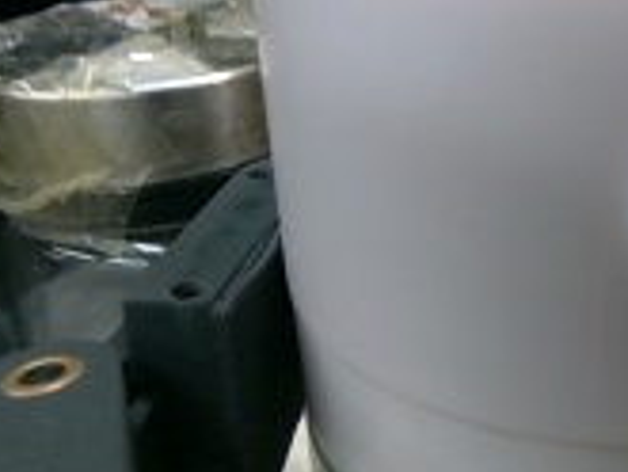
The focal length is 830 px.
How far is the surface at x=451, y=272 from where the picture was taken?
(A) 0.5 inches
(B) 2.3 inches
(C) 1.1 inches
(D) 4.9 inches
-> (B) 2.3 inches
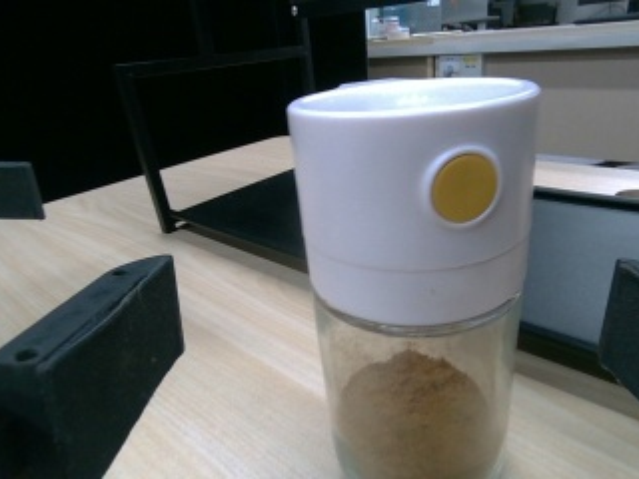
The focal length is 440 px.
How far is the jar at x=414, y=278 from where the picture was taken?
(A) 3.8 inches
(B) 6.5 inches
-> (A) 3.8 inches
